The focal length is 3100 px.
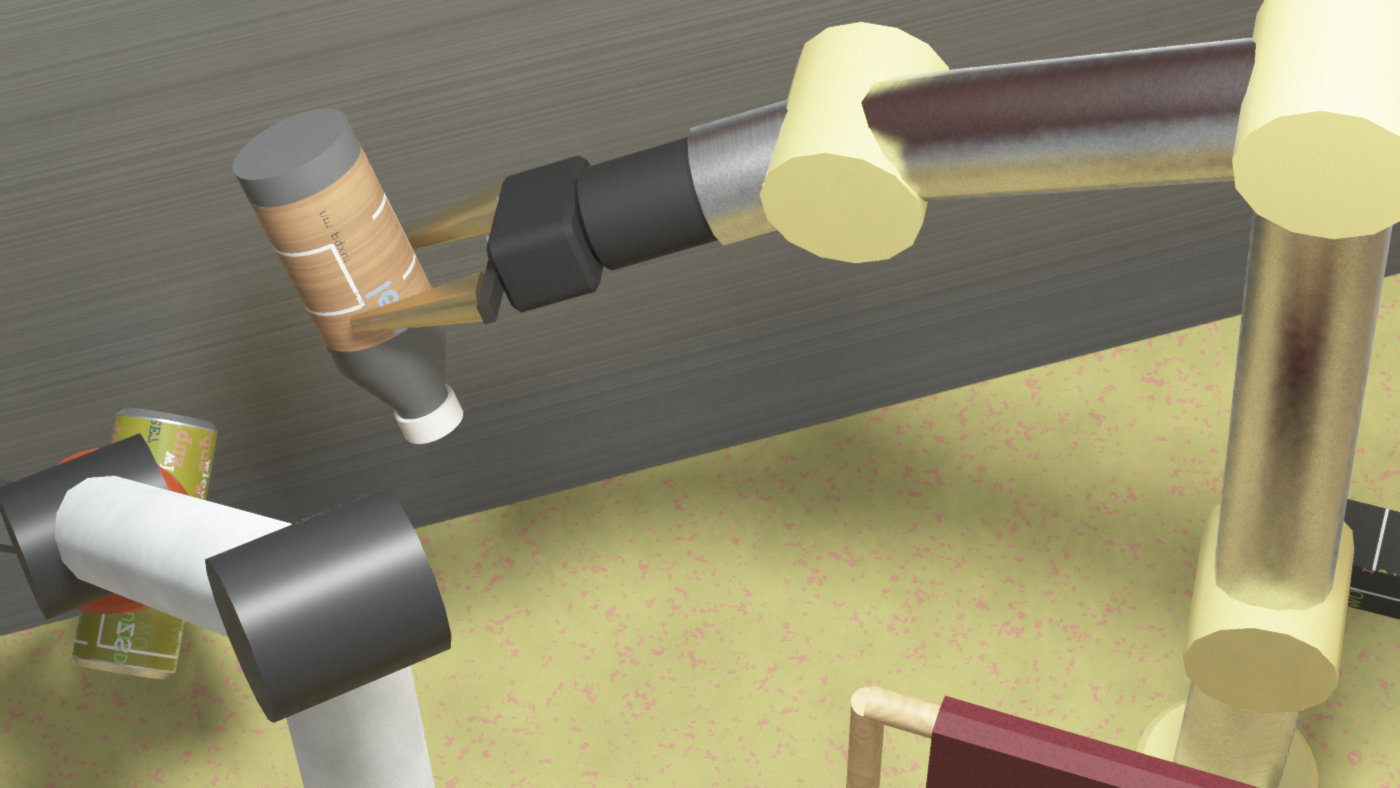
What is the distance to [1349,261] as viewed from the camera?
1.226 m

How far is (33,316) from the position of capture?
1.571 metres

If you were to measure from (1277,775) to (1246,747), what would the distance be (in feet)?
0.162

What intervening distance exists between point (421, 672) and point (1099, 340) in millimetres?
480

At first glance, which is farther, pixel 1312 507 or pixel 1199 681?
pixel 1199 681

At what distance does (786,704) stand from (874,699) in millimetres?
339

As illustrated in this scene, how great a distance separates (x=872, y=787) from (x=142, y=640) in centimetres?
41.0

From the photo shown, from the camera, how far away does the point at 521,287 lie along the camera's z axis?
1383 millimetres

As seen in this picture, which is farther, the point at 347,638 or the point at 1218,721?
the point at 1218,721

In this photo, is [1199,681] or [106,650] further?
[106,650]

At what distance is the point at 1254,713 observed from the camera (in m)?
1.495

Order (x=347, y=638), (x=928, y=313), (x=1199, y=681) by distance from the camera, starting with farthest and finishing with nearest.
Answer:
(x=928, y=313) → (x=1199, y=681) → (x=347, y=638)

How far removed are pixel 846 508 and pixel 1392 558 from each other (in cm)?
29.9

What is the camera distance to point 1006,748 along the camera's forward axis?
51.41 inches

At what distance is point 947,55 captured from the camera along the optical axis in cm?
162.9

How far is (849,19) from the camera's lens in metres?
1.583

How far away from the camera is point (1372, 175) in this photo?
1.163m

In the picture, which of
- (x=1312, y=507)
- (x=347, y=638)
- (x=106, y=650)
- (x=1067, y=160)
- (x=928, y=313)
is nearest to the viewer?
(x=347, y=638)

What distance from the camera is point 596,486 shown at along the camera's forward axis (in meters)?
1.744

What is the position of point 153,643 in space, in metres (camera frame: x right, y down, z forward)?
(-0.277, 0.126, 1.572)

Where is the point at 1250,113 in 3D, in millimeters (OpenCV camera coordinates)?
(207, -105, 1167)

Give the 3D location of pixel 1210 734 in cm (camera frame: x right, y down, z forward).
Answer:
(25.1, 16.7, 152.6)

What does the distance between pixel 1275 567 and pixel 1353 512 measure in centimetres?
29.9
